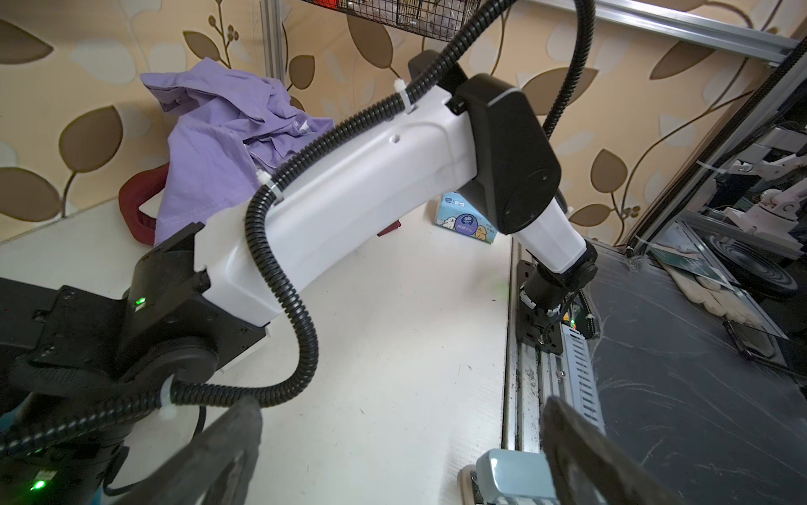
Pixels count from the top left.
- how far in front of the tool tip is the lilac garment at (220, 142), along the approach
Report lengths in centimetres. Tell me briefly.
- Approx. 33.6 cm.
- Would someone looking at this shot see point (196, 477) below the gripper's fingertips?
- Yes.
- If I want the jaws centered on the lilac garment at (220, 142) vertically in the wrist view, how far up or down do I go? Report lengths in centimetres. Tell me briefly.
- About 4.0 cm up.
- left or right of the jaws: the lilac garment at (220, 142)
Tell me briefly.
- Easy: left.
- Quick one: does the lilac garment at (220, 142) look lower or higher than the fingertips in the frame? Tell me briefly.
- The lilac garment at (220, 142) is higher in the frame.
